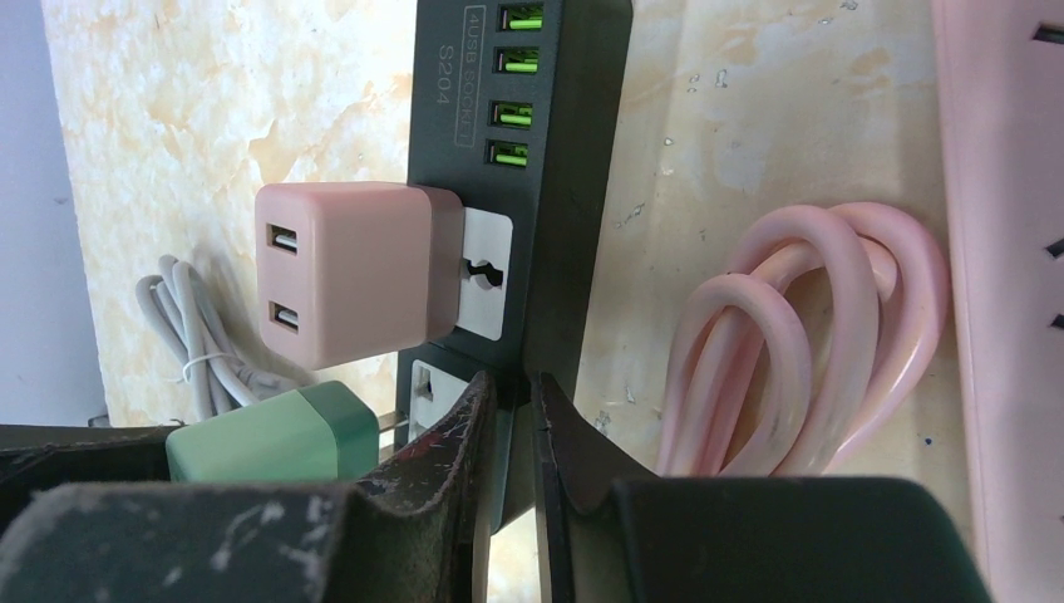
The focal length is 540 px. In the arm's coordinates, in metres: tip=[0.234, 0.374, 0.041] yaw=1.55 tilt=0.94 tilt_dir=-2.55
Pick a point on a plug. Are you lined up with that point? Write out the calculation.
Plug: at (356, 239)
Spot straight below the gripper: (517, 380)
Gap right in the picture ≈ -0.013 m
Gap up in the picture ≈ 0.039 m
Picture right, in the arm's axes = (cos(yaw), sin(yaw)) = (cos(1.55), sin(1.55)) = (0.021, 1.000)
Picture up, in the arm's axes = (-sin(yaw), cos(yaw)) = (-1.000, 0.021)
Move = gap right × picture right + gap up × picture up = -0.013 × (0.021, 1.000) + 0.039 × (-1.000, 0.021) = (-0.039, -0.012) m
Target = tip + move = (0.234, 0.374) + (-0.039, -0.012) = (0.195, 0.362) m
Length of the move = √((-0.039)² + (-0.012)²) = 0.041 m
Lined up (within 0.02 m)? 0.041 ≥ 0.02, so no
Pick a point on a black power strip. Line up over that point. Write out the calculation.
Black power strip: at (518, 62)
Spot straight below the gripper: (517, 380)
Gap right in the picture ≈ 0.004 m
Gap up in the picture ≈ 0.081 m
Picture right, in the arm's axes = (cos(yaw), sin(yaw)) = (cos(1.55), sin(1.55)) = (0.021, 1.000)
Picture up, in the arm's axes = (-sin(yaw), cos(yaw)) = (-1.000, 0.021)
Move = gap right × picture right + gap up × picture up = 0.004 × (0.021, 1.000) + 0.081 × (-1.000, 0.021) = (-0.081, 0.006) m
Target = tip + move = (0.234, 0.374) + (-0.081, 0.006) = (0.153, 0.380) m
Length of the move = √((-0.081)² + 0.006²) = 0.081 m
Lined up before moving (within 0.02 m)? 0.081 ≥ 0.02, so no
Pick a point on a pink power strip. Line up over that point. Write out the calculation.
Pink power strip: at (999, 34)
Spot straight below the gripper: (517, 380)
Gap right in the picture ≈ 0.095 m
Gap up in the picture ≈ 0.070 m
Picture right, in the arm's axes = (cos(yaw), sin(yaw)) = (cos(1.55), sin(1.55)) = (0.021, 1.000)
Picture up, in the arm's axes = (-sin(yaw), cos(yaw)) = (-1.000, 0.021)
Move = gap right × picture right + gap up × picture up = 0.095 × (0.021, 1.000) + 0.070 × (-1.000, 0.021) = (-0.068, 0.096) m
Target = tip + move = (0.234, 0.374) + (-0.068, 0.096) = (0.166, 0.470) m
Length of the move = √((-0.068)² + 0.096²) = 0.118 m
Lined up before moving (within 0.02 m)? 0.118 ≥ 0.02, so no
